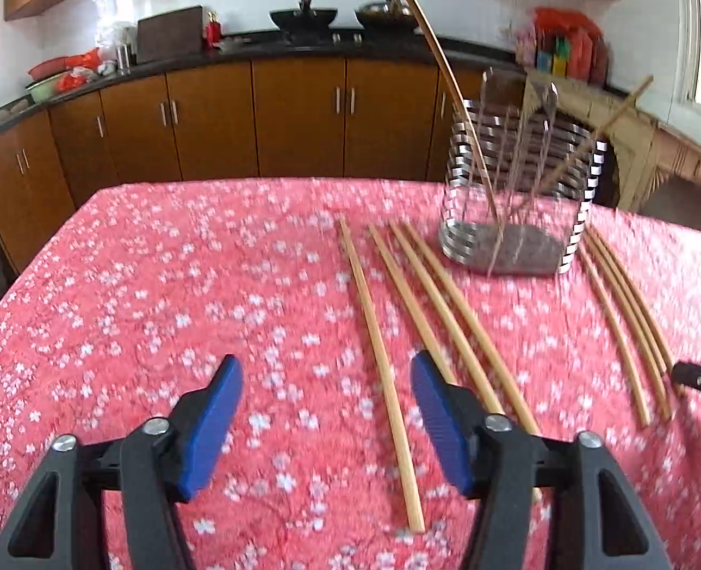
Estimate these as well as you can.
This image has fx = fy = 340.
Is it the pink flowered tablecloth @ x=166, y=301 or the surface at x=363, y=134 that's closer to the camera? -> the pink flowered tablecloth @ x=166, y=301
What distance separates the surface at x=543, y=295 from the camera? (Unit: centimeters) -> about 24.6 cm
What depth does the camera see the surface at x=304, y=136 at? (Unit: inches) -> about 49.3 in
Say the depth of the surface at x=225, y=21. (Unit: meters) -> about 1.258 m
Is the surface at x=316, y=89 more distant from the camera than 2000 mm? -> no
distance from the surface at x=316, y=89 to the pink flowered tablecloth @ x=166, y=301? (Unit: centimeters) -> about 117.7 cm
